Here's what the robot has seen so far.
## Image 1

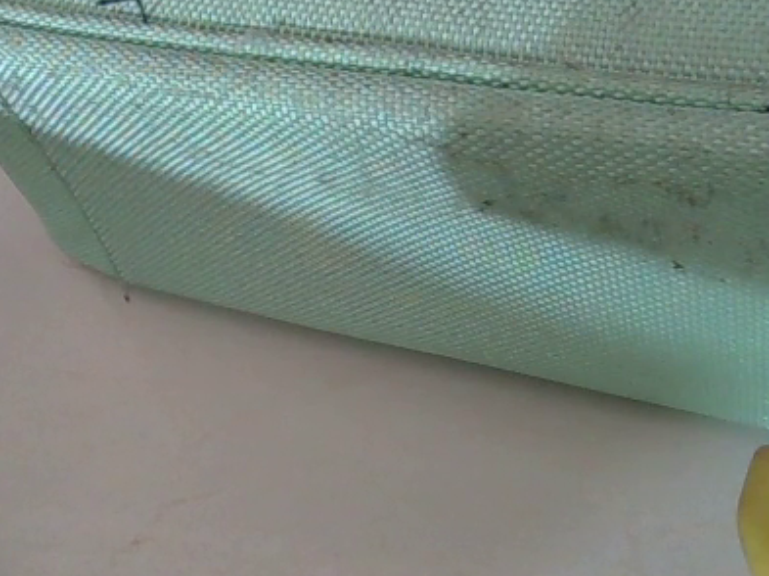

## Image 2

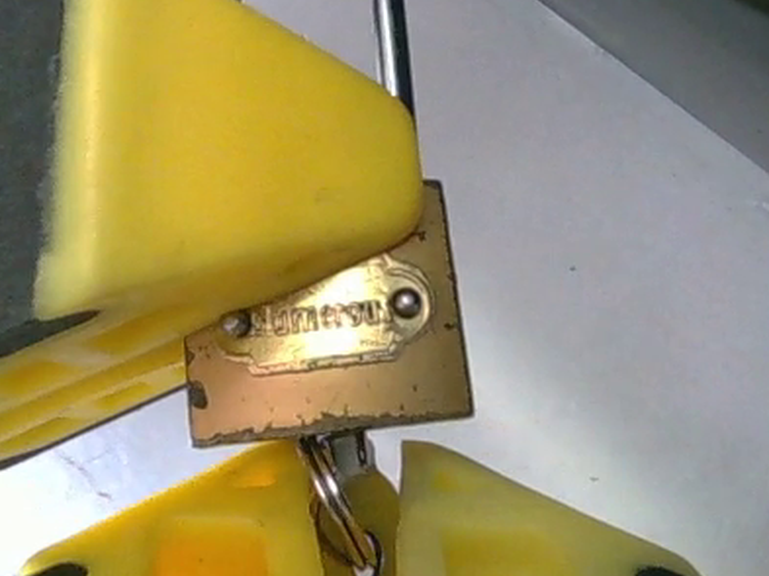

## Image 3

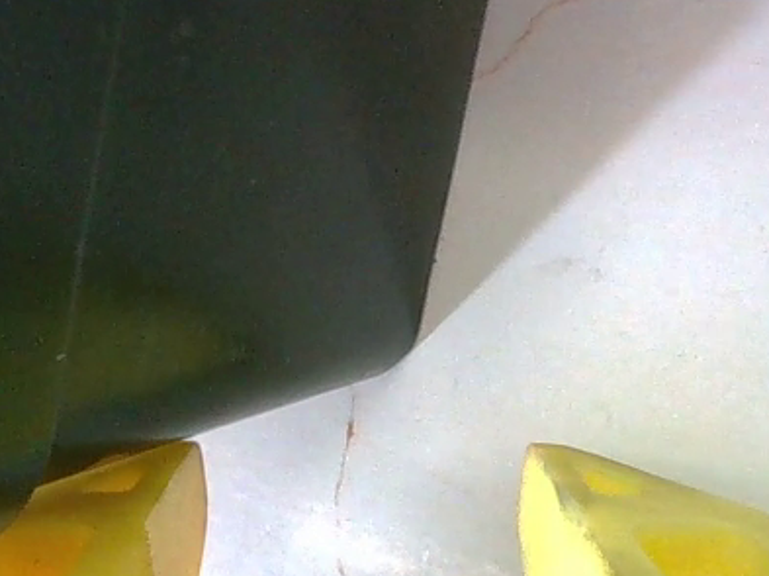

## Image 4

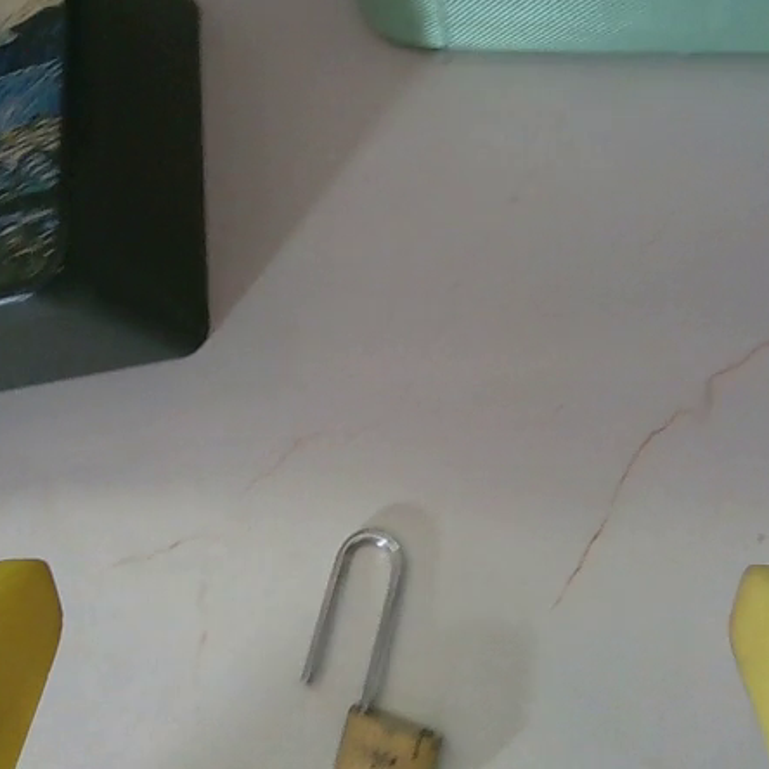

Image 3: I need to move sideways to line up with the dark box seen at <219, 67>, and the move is 1.3 cm left.
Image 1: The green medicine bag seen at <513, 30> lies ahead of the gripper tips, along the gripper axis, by 4.7 cm.
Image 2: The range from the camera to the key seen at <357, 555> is 8.1 cm.
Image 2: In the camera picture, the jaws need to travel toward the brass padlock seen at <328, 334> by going up.
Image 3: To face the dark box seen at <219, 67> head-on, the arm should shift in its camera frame up.
